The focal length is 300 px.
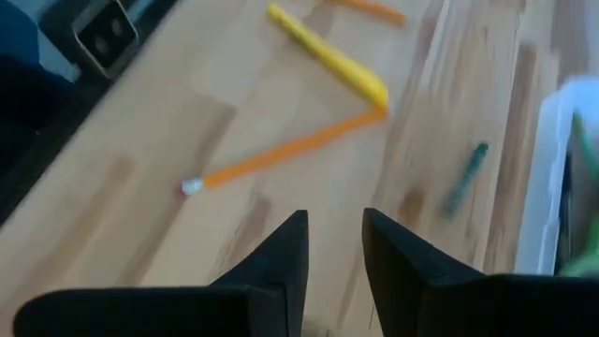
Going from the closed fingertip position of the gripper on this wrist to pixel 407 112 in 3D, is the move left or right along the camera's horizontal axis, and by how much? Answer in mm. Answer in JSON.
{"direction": "right", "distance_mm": 78}

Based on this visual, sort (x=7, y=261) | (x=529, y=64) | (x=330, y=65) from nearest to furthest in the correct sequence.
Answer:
1. (x=7, y=261)
2. (x=330, y=65)
3. (x=529, y=64)

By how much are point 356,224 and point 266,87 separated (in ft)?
0.431

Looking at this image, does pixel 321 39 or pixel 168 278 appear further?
pixel 321 39

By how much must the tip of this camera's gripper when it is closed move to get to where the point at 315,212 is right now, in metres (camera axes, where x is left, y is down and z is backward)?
(0.003, 0.013, -0.113)

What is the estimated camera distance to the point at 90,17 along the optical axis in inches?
7.54

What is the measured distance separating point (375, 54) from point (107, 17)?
213 millimetres

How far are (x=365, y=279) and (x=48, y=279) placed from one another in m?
0.201

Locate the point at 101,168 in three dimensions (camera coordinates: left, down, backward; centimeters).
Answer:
(14.2, 0.0, -20.9)

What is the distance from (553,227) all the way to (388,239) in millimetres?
244

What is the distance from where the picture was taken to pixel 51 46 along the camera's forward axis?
218mm

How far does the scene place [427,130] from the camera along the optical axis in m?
0.259

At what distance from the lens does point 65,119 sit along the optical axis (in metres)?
0.216

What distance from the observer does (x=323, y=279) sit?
0.207m

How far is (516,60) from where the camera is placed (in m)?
0.302

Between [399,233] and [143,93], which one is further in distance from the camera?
[143,93]

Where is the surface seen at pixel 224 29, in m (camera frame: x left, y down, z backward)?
(0.071, -0.122, -0.263)

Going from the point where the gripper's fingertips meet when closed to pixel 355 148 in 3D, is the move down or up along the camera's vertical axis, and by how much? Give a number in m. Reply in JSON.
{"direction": "up", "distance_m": 0.035}

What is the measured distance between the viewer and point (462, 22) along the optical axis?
1.014 ft

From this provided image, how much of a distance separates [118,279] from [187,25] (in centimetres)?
20.6

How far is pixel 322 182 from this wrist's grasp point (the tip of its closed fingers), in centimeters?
12.2

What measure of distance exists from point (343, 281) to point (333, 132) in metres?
0.113

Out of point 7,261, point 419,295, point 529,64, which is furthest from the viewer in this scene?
point 529,64

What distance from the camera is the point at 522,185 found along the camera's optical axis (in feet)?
0.833

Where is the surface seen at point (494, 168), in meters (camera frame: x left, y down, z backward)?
(-0.161, -0.001, -0.257)

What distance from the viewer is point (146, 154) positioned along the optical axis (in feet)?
0.713

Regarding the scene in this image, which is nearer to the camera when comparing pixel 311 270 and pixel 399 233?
pixel 399 233
